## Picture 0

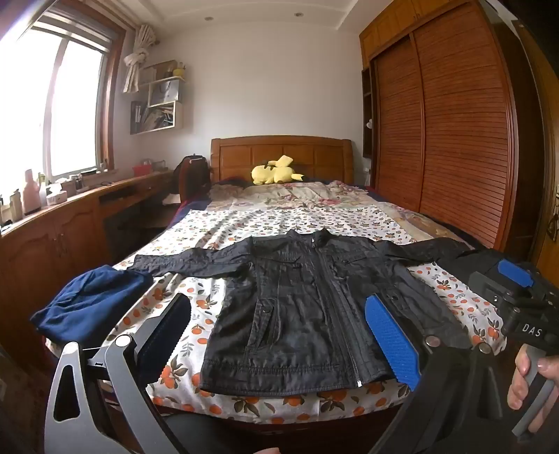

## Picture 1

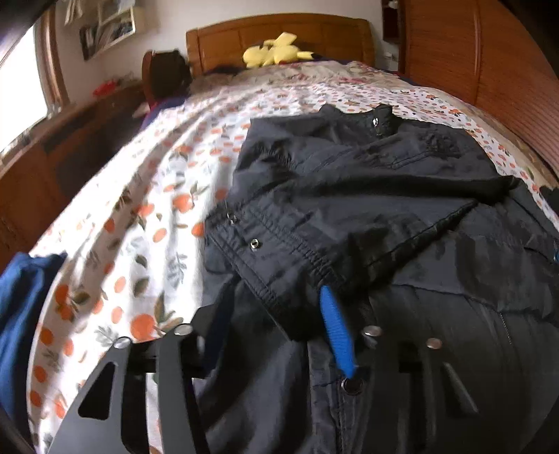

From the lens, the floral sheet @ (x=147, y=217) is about 0.25 m away.
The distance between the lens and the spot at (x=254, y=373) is 0.12 m.
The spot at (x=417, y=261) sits 0.15 m from the camera.
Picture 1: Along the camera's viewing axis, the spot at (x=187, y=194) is 0.27 m out.
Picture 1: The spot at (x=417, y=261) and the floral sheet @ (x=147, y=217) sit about 0.31 m from each other.
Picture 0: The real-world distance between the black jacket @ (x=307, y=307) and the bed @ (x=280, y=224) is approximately 0.66 m.
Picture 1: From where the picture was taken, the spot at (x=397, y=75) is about 1.02 m away.
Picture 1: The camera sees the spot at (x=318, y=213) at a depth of 0.18 m.
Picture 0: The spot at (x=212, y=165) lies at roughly 2.06 m from the camera.
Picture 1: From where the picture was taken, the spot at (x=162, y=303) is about 0.17 m away.
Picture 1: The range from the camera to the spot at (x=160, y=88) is 0.83 m.
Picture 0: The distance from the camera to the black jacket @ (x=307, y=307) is 0.46 m.
